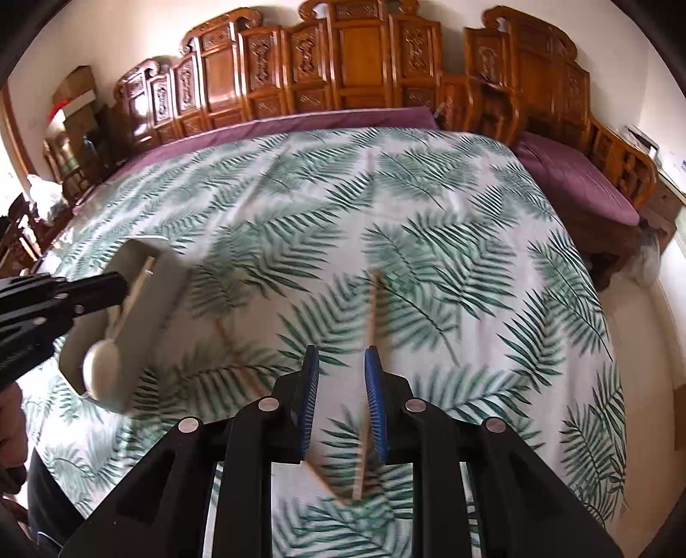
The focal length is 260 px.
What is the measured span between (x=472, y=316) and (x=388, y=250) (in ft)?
0.37

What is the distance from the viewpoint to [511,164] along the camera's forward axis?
399 millimetres

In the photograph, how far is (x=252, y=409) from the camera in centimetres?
7.5

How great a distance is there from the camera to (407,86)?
0.85 metres

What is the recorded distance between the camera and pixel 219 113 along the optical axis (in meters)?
1.04

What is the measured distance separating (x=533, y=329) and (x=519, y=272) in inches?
2.86

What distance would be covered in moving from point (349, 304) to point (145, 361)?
0.23 m

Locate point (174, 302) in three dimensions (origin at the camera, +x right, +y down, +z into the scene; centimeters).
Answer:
(-19.7, 1.5, 26.6)

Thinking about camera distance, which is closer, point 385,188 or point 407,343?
point 407,343

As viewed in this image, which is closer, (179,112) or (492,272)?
(492,272)

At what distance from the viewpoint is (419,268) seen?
0.26 metres

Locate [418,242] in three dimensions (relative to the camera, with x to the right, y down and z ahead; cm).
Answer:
(8.6, -5.3, 28.4)

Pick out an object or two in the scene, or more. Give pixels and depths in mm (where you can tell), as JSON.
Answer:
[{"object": "chopsticks", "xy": [372, 309], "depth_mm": 239}, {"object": "spoon", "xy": [101, 369]}, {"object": "tray", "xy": [142, 326], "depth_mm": 216}]

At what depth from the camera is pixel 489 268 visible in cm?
25.5

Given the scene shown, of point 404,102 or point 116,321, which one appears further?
point 404,102

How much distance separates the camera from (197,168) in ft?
1.63

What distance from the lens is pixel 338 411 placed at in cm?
18.8

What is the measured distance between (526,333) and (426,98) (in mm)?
1109
